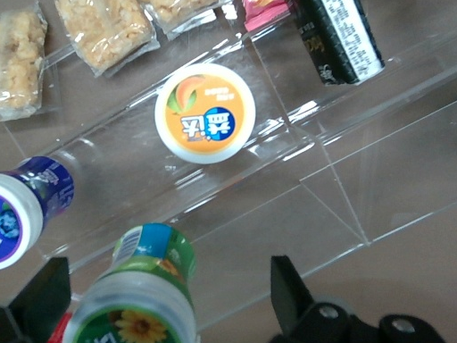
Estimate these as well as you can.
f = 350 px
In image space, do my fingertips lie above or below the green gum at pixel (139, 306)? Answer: above
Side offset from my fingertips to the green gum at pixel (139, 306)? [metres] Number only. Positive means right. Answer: -0.012
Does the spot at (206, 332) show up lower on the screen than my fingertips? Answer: yes
